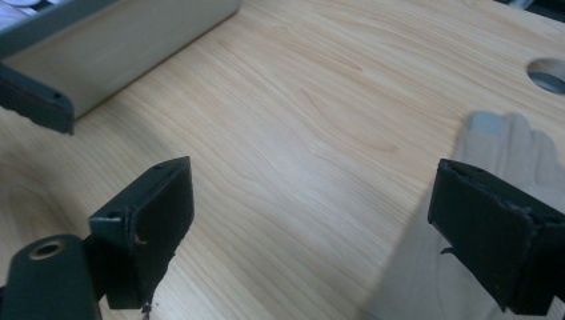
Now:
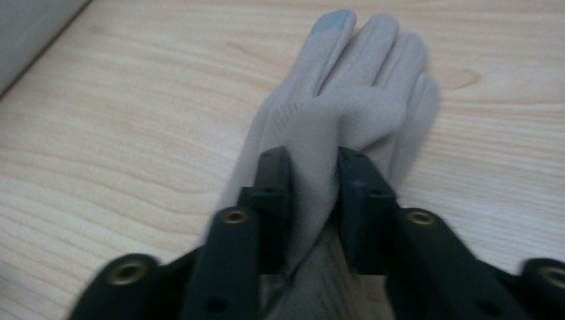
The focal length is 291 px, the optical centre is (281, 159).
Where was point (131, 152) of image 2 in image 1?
[218, 138]
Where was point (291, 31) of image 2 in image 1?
[346, 100]
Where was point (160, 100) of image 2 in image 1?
[246, 112]
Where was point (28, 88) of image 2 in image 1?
[170, 68]
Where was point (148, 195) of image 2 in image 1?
[220, 168]
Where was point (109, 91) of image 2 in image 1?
[218, 92]
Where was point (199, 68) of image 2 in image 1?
[278, 100]
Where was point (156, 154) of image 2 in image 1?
[233, 145]
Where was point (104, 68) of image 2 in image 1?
[219, 74]
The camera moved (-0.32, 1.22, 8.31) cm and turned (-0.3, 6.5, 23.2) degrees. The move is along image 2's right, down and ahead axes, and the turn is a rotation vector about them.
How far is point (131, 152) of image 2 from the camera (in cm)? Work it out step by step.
In image 1: (218, 138)
Lens distortion: small
Corrected for the turn = (218, 138) rotated by (0.3, -6.5, -23.2) degrees = (180, 170)
Parallax in x = 180 - 131 = 49 px
Pixels from centre = 180 - 281 = -101 px
Depth = (focal length * move right - pixels from centre * move ahead) / parallax = (291 * (-0.32) - (-101) * 8.31) / 49 = (-93.12 - (-839.31)) / 49 = 746.19 / 49 = 15.2 cm
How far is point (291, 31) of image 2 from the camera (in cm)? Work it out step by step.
In image 1: (346, 100)
Lens distortion: small
Corrected for the turn = (346, 100) rotated by (0.3, -6.5, -23.2) degrees = (285, 85)
Parallax in y = 85 - 31 = 54 px
Pixels from centre = 85 - 159 = -74 px
Depth = (focal length * move down - pixels from centre * move ahead) / parallax = (291 * 1.22 - (-74) * 8.31) / 54 = (355.02 - (-614.94)) / 54 = 969.96 / 54 = 18.0 cm
